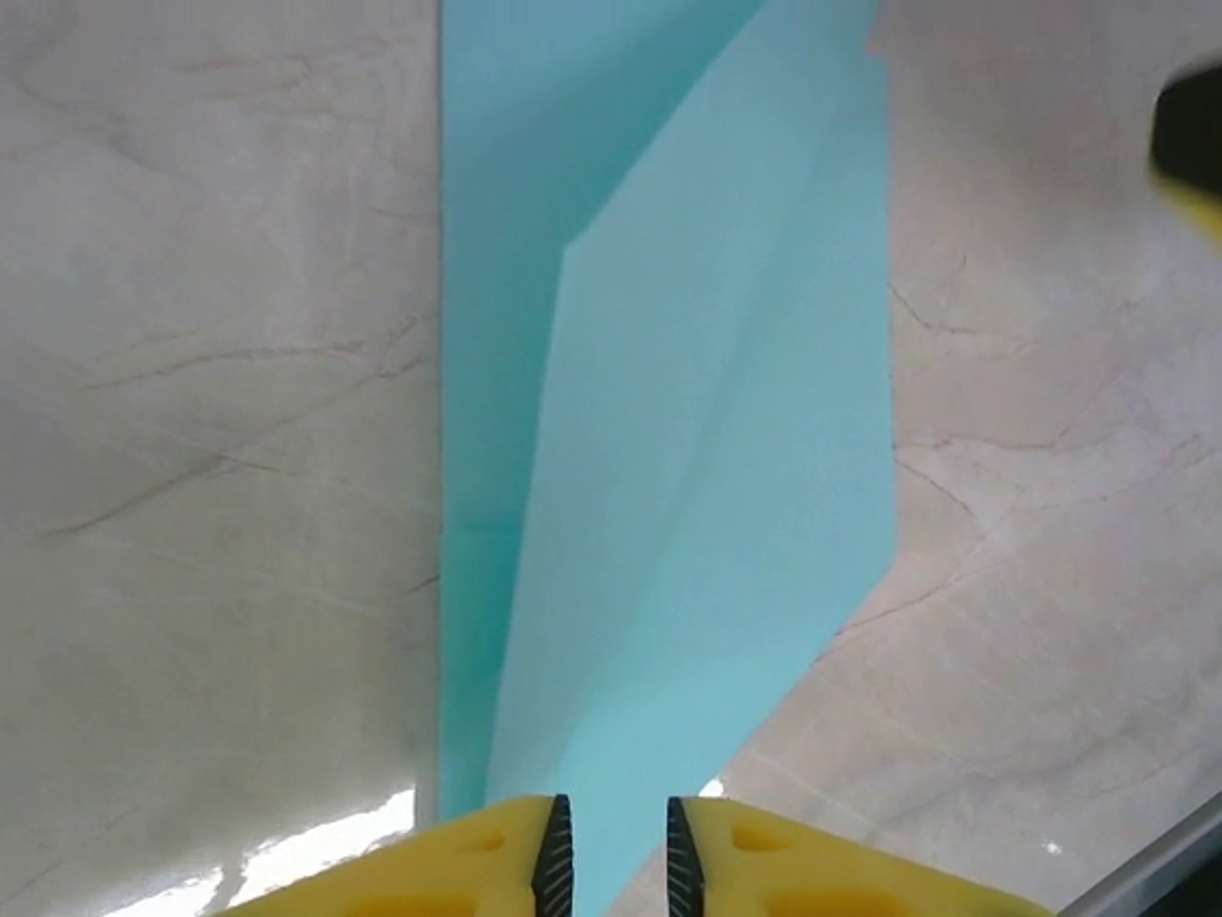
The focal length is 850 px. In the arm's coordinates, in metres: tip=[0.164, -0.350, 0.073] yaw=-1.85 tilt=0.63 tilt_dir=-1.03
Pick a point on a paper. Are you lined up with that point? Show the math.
Paper: pixel (689, 431)
Going straight down, the gripper lands at: (467, 725)
Error right in the picture ~ 0.044 m
Error up in the picture ~ 0.051 m
Picture right, in the arm's axes = (cos(yaw), sin(yaw)) = (cos(-1.85), sin(-1.85)) = (-0.276, -0.961)
Picture up, in the arm's axes = (-sin(yaw), cos(yaw)) = (0.961, -0.276)
Move = error right * picture right + error up * picture up = 0.044 * (-0.276, -0.961) + 0.051 * (0.961, -0.276) = (0.037, -0.056) m
Target = tip + move = (0.164, -0.350) + (0.037, -0.056) = (0.201, -0.406) m
Distance to move = sqrt(0.037**2 + (-0.056)**2) = 0.067 m
Lined up (within 0.02 m)? 0.067 >= 0.02, so no
